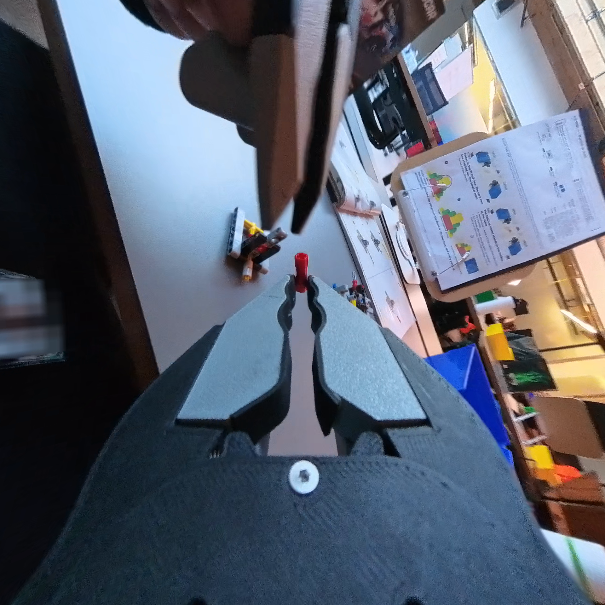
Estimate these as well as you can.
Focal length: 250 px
the spot at (136, 52)-to-spot at (250, 149) depth gap: 9 cm
the spot at (198, 26)-to-spot at (440, 313) depth gap: 174 cm
the spot at (136, 29)-to-spot at (588, 289) depth gap: 463 cm
est. distance the spot at (198, 26) to the spot at (136, 29): 17 cm
the spot at (37, 113) range from camera: 15 cm
